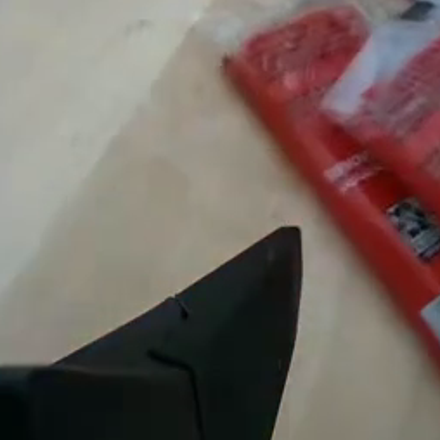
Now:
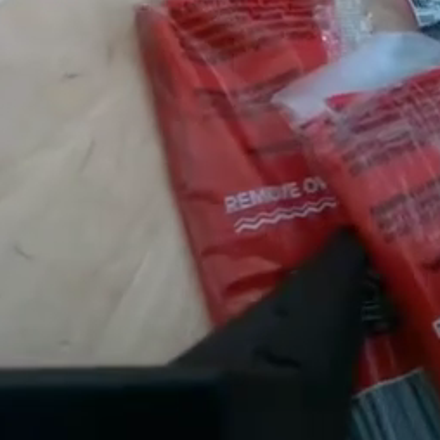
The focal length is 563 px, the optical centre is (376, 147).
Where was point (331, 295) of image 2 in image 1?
on the gripper
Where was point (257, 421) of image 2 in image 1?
on the gripper
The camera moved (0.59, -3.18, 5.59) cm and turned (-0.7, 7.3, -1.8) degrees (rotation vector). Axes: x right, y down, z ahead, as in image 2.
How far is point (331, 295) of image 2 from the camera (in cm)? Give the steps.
In image 1: it moves with the camera, so can't triangulate
Depth by eye ≈ 7.5 cm
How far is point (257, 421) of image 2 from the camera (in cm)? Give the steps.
In image 1: it moves with the camera, so can't triangulate
Depth by eye ≈ 4.4 cm
